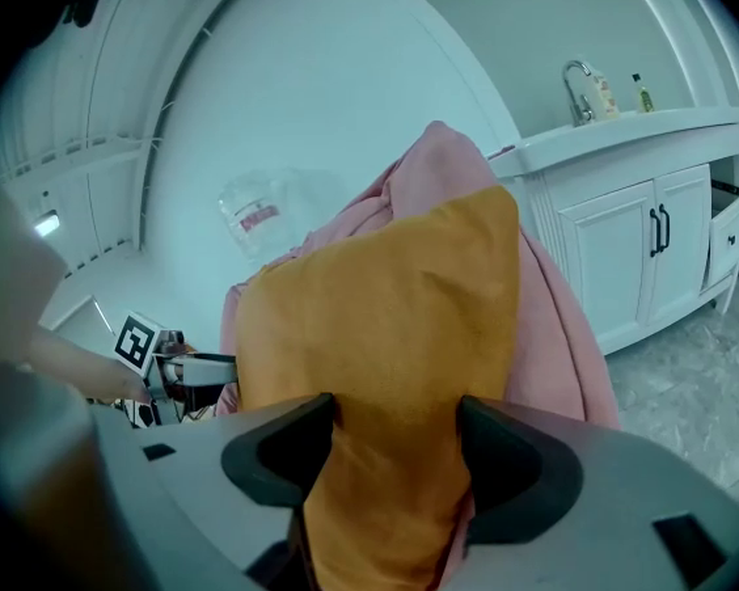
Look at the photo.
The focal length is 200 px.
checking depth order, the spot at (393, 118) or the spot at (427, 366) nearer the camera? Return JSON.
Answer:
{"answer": "spot at (427, 366)"}
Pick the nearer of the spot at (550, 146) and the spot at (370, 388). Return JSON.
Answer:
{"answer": "spot at (370, 388)"}
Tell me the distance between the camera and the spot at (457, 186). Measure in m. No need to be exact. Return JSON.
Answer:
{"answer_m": 0.15}
